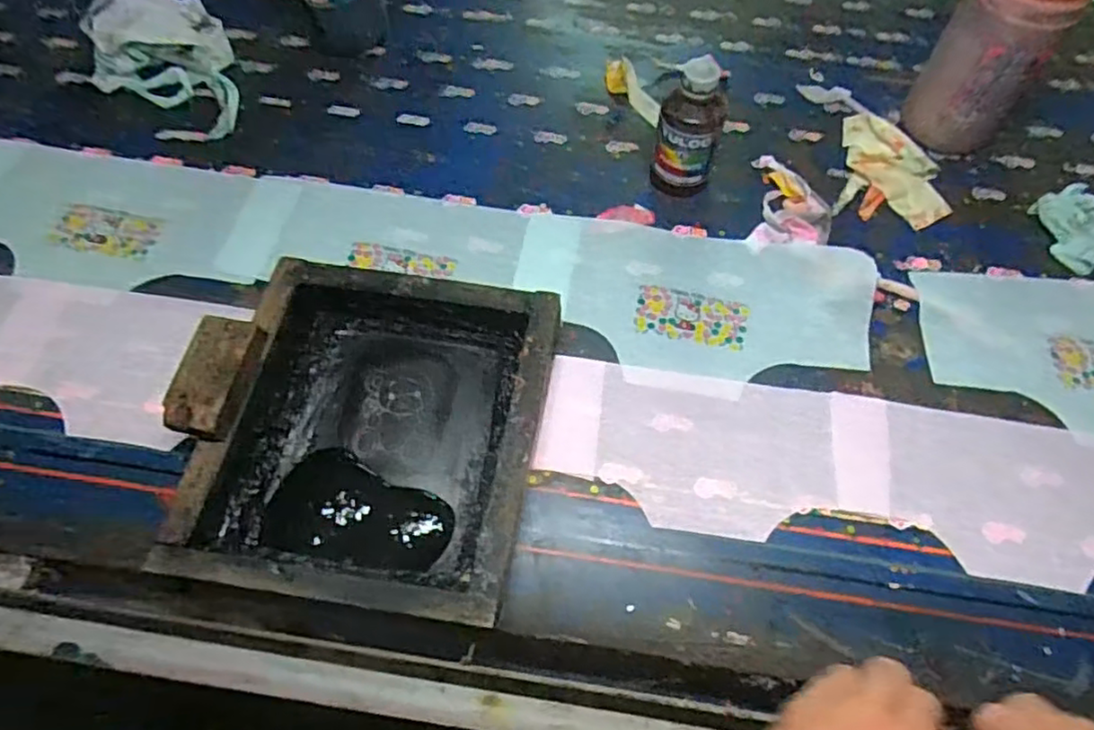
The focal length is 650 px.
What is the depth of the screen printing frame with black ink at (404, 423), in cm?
49.7
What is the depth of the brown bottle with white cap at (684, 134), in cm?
60.6
